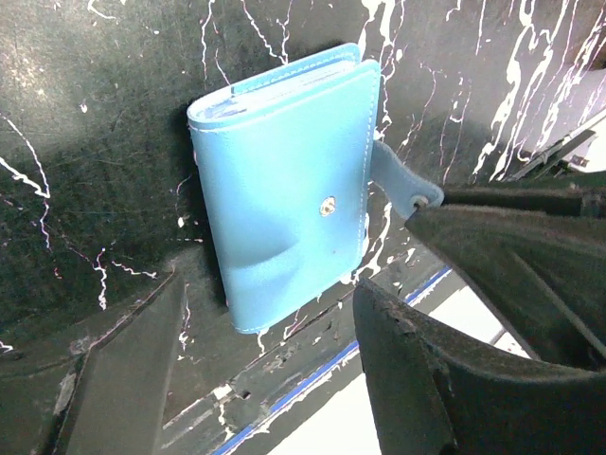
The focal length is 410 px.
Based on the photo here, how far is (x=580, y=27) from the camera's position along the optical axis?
12.34 inches

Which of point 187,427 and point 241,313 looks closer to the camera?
point 241,313

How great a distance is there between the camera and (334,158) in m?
0.154

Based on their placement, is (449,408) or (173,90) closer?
(449,408)

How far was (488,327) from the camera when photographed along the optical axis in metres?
0.568

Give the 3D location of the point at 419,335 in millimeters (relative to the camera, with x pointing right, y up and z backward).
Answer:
(25, -23, -90)

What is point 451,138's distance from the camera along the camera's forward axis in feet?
0.849

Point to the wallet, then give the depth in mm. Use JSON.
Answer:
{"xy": [285, 190], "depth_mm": 145}

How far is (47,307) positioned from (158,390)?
0.047 metres

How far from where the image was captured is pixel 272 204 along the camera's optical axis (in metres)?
0.145

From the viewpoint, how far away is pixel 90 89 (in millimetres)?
104

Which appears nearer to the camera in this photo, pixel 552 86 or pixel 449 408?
pixel 449 408

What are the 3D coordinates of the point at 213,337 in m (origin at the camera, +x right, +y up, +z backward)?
(-0.043, -0.053, -0.193)

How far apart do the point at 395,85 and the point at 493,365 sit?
15.3 cm

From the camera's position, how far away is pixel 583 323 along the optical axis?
0.137 metres

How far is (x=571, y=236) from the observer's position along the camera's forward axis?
0.127m

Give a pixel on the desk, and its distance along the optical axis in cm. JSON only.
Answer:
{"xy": [20, 142], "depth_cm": 9.8}

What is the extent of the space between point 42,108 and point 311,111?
0.254 feet

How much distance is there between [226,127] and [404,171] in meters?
0.080
